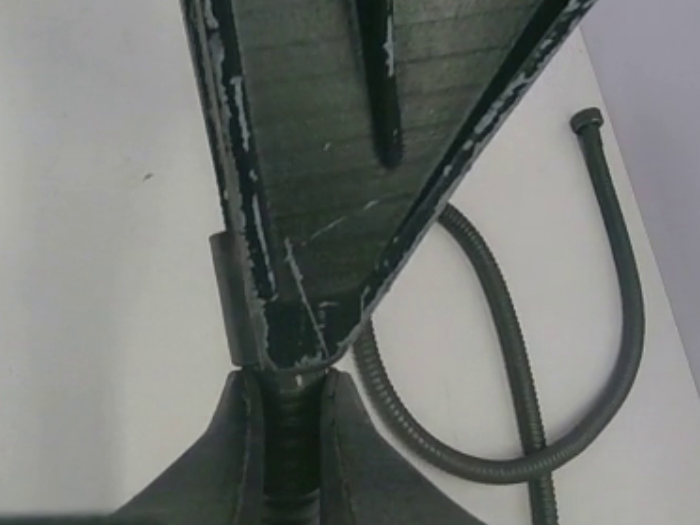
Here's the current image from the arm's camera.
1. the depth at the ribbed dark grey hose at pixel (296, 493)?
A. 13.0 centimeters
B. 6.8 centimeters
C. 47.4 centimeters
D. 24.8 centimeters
A
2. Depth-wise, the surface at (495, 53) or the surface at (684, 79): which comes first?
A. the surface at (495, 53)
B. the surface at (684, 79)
A
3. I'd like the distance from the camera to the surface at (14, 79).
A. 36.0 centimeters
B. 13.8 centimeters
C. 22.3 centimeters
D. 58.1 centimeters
A
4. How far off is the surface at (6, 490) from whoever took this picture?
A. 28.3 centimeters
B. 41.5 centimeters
A
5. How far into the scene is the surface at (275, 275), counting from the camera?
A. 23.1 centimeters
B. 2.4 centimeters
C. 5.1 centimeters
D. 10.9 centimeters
D
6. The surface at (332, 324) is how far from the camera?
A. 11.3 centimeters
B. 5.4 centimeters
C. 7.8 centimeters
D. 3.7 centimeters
A
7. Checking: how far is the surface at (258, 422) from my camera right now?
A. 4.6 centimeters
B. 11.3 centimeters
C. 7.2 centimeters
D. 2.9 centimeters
B
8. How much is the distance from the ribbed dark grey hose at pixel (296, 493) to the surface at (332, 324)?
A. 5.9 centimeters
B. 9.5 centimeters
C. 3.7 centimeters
C
